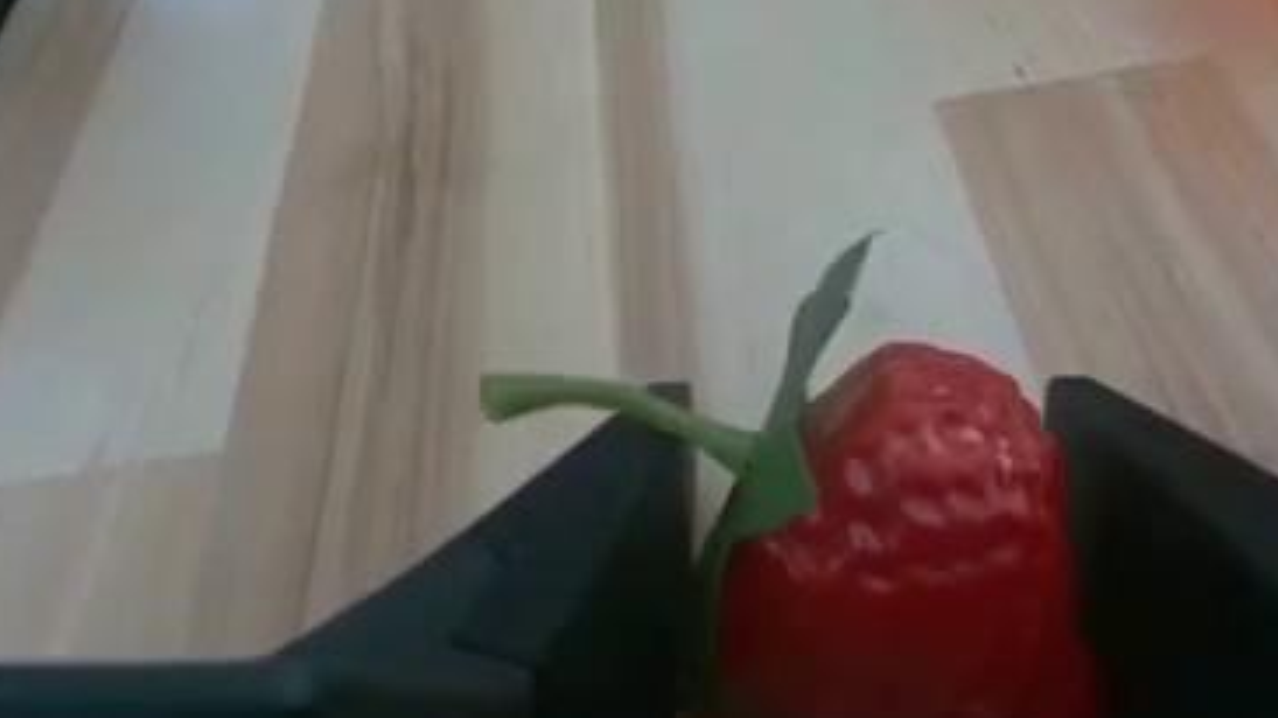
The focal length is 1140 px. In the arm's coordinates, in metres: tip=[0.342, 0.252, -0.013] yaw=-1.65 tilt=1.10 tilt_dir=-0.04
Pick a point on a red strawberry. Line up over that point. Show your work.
Red strawberry: at (908, 572)
Going straight down, the gripper lands at: (876, 423)
Offset right in the image ≈ 0.002 m
Offset up in the image ≈ -0.022 m
Image right, in the arm's axes = (cos(yaw), sin(yaw)) = (cos(-1.65), sin(-1.65)) = (-0.079, -0.997)
Image up, in the arm's axes = (-sin(yaw), cos(yaw)) = (0.997, -0.079)
Move = offset right * image right + offset up * image up = 0.002 * (-0.079, -0.997) + (-0.022) * (0.997, -0.079) = (-0.022, 0.000) m
Goal = tip + move = (0.342, 0.252) + (-0.022, 0.000) = (0.320, 0.252) m
Distance to move = sqrt((-0.022)^2 + 0.000^2) = 0.022 m
Lined up before moving (within 0.02 m)? 0.022 >= 0.02, so no
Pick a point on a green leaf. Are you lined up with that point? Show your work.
Green leaf: at (768, 432)
Going straight down, the gripper lands at: (876, 423)
Offset right in the image ≈ -0.008 m
Offset up in the image ≈ -0.010 m
Image right, in the arm's axes = (cos(yaw), sin(yaw)) = (cos(-1.65), sin(-1.65)) = (-0.079, -0.997)
Image up, in the arm's axes = (-sin(yaw), cos(yaw)) = (0.997, -0.079)
Move = offset right * image right + offset up * image up = -0.008 * (-0.079, -0.997) + (-0.010) * (0.997, -0.079) = (-0.009, 0.009) m
Goal = tip + move = (0.342, 0.252) + (-0.009, 0.009) = (0.333, 0.261) m
Distance to move = sqrt((-0.009)^2 + 0.009^2) = 0.013 m
Lined up (within 0.02 m)? 0.013 < 0.02, so yes
